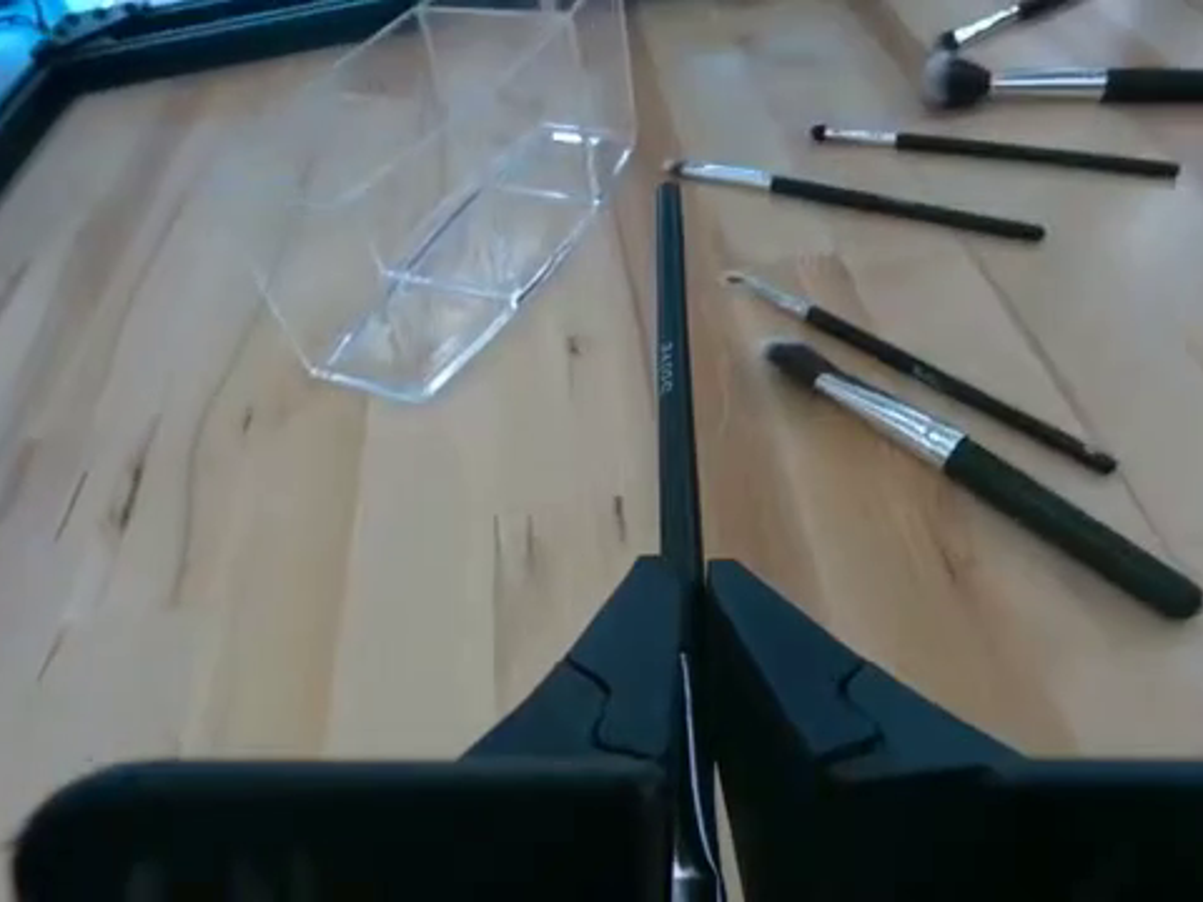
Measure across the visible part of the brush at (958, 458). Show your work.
Physical size ≈ 13.6 cm
Opposite edges: (774, 341), (1197, 610)
Size in the image = √((1197 − 774)² + (610 − 341)²) = 501 px
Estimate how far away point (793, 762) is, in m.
0.066
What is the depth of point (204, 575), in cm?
24.5
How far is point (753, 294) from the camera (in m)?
0.296
